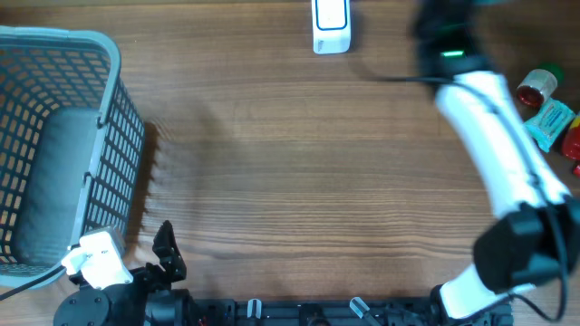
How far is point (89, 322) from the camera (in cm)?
42.0
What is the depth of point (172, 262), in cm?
55.9
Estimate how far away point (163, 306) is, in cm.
69.3
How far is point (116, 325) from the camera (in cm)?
44.4
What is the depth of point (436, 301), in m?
0.705
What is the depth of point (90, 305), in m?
0.434
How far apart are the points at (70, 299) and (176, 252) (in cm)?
17.4
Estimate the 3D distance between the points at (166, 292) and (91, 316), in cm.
15.0
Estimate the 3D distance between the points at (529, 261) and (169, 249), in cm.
43.8
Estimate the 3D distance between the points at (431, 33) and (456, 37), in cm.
4.0
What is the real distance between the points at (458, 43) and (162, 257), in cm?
49.5
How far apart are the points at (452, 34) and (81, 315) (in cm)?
54.8
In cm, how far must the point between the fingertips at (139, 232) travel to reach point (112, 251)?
4.9
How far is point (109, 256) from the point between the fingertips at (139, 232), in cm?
5.5
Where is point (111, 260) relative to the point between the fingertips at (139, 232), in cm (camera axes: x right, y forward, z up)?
-3.9, -0.9, -4.0
